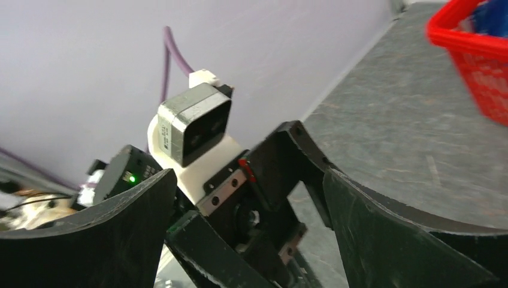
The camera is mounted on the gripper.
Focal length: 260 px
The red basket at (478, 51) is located 346 mm from the end effector's fingertips.
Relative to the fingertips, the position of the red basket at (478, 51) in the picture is higher.
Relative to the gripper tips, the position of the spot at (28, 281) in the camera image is lower.
